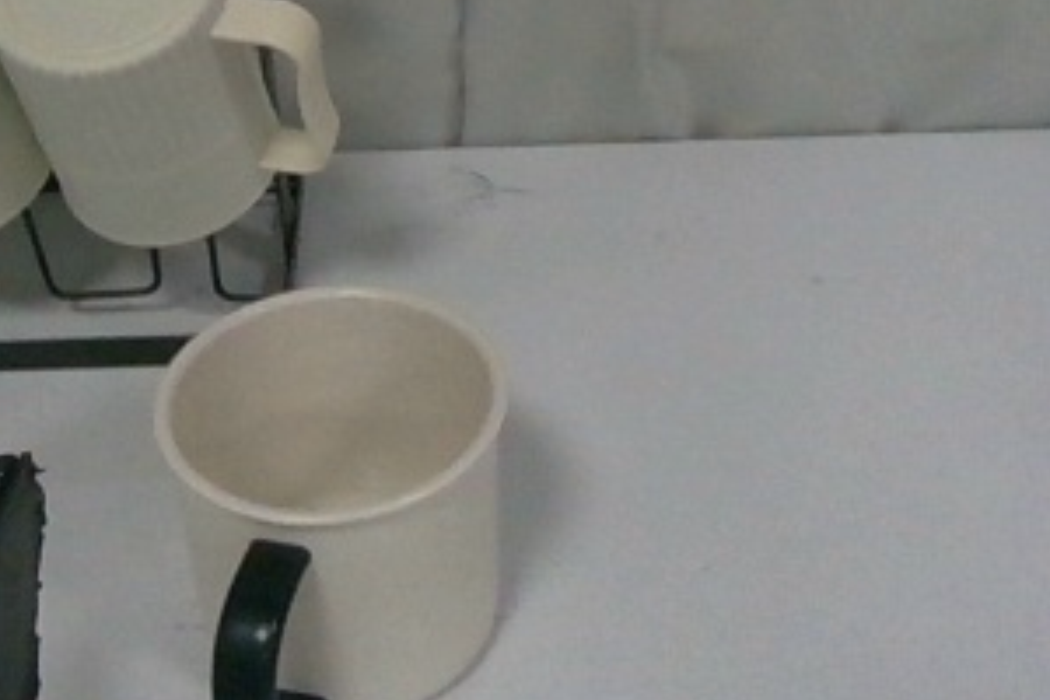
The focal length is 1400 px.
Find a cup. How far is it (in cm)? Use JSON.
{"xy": [334, 414], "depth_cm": 43.8}
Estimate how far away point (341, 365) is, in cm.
42.5
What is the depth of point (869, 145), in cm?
64.9
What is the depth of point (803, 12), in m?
0.61
